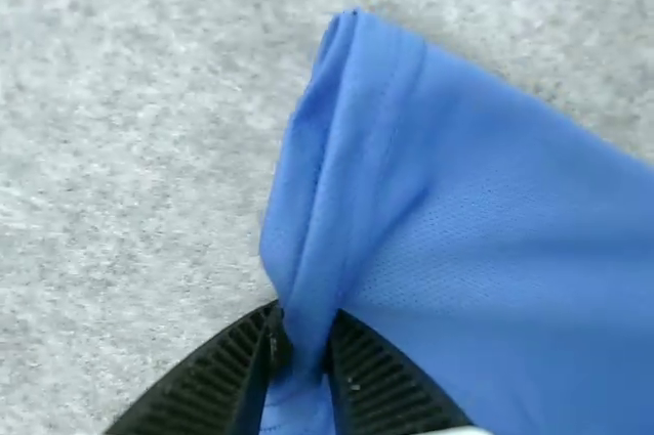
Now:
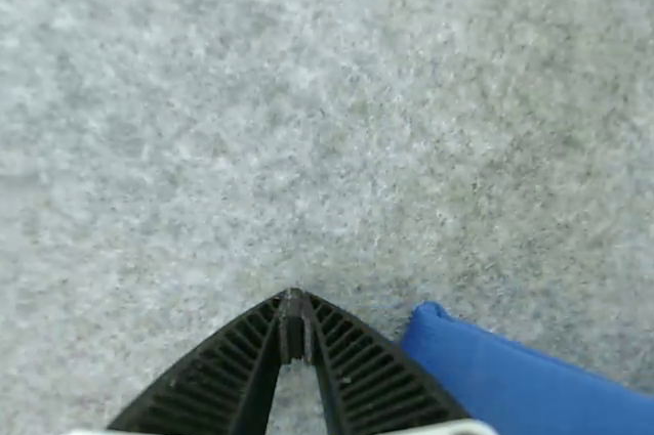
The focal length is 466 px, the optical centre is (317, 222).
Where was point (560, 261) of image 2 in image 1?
out of view
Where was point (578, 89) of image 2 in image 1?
out of view
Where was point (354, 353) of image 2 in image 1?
on the gripper
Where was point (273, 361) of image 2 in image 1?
on the gripper
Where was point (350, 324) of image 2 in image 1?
on the gripper
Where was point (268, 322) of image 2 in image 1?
on the gripper
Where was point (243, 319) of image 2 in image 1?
on the gripper
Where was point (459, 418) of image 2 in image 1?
on the gripper
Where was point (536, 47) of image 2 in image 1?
out of view
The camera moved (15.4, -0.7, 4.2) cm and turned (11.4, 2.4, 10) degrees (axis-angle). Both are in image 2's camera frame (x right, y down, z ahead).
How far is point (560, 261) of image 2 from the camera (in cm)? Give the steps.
Same point in image 1: out of view, so can't triangulate
Depth ≈ 12.7 cm
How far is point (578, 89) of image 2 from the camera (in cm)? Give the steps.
Same point in image 1: out of view, so can't triangulate
Depth ≈ 11.9 cm
